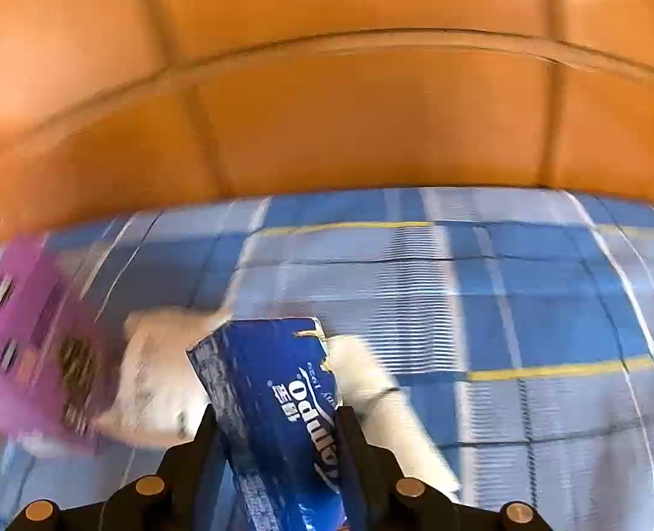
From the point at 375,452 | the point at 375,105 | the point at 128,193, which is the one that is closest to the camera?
the point at 375,452

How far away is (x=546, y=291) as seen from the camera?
276 mm

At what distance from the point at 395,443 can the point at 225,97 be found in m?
0.356

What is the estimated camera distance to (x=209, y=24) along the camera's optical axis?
11.98 inches

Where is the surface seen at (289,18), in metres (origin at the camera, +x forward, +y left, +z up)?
(0.302, 0.027, 0.239)

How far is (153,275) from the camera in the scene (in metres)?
0.346

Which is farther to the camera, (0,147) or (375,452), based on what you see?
(0,147)

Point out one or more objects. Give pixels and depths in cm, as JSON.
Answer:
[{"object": "blue Tempo tissue pack", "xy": [280, 431], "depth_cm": 9.8}, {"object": "blue checked tablecloth", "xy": [561, 316], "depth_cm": 25.6}]

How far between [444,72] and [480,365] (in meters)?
0.277

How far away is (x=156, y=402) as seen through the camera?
0.685 ft

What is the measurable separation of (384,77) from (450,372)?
280 millimetres

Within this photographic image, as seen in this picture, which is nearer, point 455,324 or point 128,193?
point 455,324

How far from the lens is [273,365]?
10.8cm

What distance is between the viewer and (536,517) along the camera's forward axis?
61 millimetres

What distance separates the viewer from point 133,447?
212 mm

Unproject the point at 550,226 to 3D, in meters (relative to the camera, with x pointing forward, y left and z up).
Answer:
(0.335, -0.230, 0.047)

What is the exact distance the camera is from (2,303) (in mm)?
153

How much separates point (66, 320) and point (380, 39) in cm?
35.8
